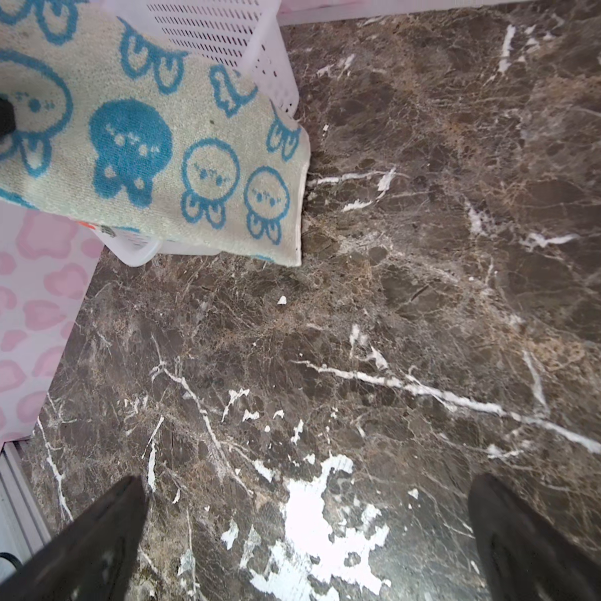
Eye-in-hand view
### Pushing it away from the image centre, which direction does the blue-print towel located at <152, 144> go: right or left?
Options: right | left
left

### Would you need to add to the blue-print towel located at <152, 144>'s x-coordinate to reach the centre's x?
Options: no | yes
yes

